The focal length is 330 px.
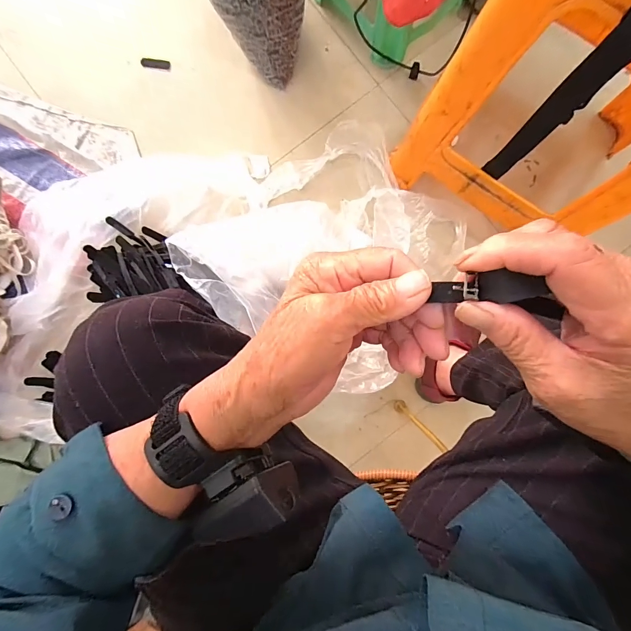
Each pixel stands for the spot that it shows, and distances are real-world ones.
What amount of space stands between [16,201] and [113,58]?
1.224 feet

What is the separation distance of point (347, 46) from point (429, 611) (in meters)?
0.927

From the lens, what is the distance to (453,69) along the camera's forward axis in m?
0.439

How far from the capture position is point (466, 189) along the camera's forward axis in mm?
575

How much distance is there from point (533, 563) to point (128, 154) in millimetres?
903

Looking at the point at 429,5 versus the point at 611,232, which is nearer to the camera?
the point at 429,5

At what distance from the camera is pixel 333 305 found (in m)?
0.149

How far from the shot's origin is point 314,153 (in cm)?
68.4

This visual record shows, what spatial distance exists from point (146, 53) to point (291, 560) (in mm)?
960

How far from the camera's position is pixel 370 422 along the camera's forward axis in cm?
67.3

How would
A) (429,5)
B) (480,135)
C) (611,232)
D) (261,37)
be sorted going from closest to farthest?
(429,5) → (261,37) → (480,135) → (611,232)

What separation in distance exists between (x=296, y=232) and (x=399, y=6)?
1.342 feet

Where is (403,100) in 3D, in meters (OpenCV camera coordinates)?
(0.191, -0.468, 0.720)

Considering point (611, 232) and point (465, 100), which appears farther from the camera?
point (611, 232)

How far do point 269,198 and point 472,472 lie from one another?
1.930 feet

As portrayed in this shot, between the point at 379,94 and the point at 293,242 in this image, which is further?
the point at 379,94

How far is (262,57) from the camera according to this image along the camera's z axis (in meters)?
0.654

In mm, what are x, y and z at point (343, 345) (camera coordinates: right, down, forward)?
(13, 14, 154)

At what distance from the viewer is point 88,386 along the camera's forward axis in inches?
8.75

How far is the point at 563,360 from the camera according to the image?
14.4cm

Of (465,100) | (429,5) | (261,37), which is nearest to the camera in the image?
(465,100)

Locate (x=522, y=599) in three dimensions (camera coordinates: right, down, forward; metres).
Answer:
(0.157, 0.215, 0.251)

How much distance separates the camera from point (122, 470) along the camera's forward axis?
7.26 inches
